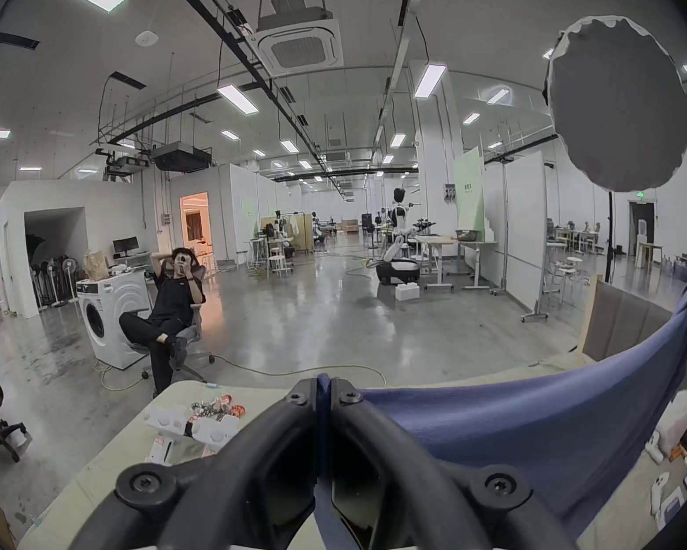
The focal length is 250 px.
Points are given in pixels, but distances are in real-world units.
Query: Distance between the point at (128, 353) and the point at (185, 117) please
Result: 6.15 m
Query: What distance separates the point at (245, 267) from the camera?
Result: 6.19 m, roughly.
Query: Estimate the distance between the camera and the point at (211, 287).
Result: Estimated at 4.60 m.
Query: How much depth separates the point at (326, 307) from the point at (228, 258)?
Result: It's 2.99 m deeper.
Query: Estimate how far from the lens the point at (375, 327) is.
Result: Looks like 2.56 m.
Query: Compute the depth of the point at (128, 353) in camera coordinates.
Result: About 1.62 m from the camera.
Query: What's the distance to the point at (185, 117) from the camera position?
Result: It's 4.76 m away.
